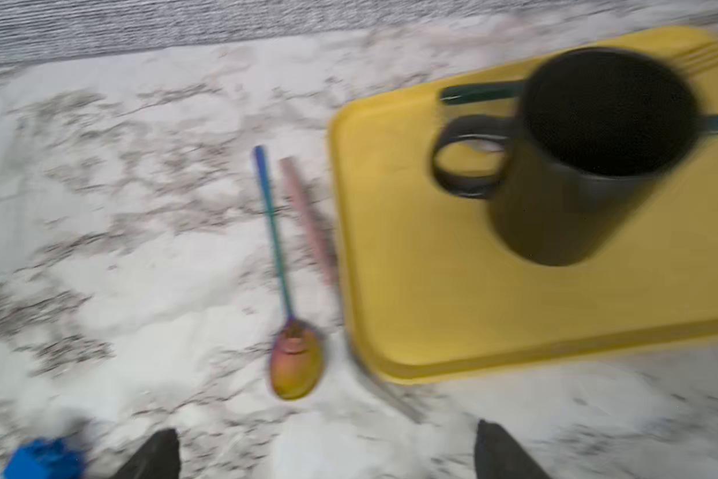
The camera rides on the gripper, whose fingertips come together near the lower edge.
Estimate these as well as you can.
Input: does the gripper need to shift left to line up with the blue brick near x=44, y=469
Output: Yes
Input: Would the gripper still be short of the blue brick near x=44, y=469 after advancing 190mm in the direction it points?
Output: No
